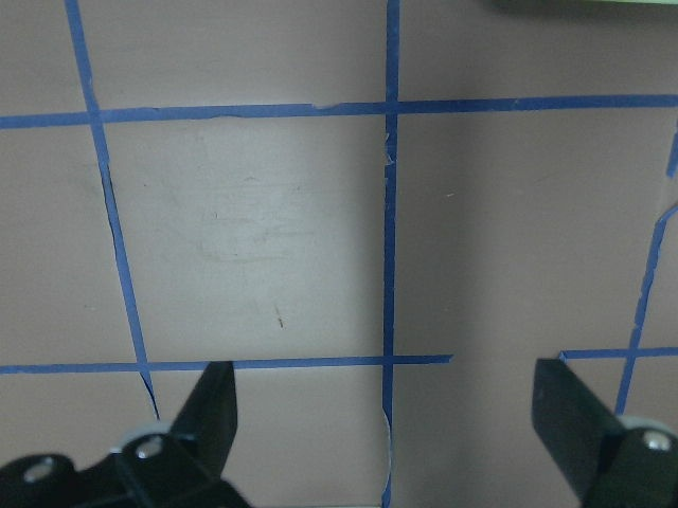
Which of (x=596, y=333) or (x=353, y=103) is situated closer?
(x=353, y=103)

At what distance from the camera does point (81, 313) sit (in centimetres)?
46.1

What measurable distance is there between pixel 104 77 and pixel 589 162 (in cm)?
40.0

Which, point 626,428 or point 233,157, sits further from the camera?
point 233,157

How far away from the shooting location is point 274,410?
19.82 inches

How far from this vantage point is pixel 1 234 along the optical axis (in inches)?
17.01

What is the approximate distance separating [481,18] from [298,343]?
12.61 inches

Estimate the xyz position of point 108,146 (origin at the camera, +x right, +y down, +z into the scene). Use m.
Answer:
(-0.196, -0.087, 0.405)

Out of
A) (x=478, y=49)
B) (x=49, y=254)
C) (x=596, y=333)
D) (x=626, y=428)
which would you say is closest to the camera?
(x=626, y=428)

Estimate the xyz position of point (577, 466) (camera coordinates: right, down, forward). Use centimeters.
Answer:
(5.4, 5.0, 11.5)

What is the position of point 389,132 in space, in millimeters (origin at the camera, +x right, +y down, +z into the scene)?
(34, -98, 405)

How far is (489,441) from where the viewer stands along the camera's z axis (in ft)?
1.71

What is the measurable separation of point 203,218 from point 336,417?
0.794 feet

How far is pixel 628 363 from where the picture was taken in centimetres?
48.9

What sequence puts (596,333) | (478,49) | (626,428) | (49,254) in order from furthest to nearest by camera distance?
(596,333) > (49,254) > (478,49) > (626,428)

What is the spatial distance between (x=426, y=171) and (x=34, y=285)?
36.6 cm

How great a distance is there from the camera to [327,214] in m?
0.43

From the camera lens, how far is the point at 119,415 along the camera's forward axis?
1.653ft

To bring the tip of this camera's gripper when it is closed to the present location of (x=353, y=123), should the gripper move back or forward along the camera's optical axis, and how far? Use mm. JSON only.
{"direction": "forward", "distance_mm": 243}

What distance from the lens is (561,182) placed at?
0.42 meters

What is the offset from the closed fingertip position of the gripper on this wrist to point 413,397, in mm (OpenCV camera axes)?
(55, 108, 341)

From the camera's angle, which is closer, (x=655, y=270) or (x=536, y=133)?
(x=536, y=133)

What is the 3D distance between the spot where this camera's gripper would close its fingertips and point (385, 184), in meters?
0.28

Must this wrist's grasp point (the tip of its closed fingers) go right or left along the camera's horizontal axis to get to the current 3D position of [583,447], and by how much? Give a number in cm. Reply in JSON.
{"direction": "right", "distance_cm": 4.2}

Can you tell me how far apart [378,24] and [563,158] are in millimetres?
187

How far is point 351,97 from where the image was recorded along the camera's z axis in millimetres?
395

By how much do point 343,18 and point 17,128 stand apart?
0.28 metres
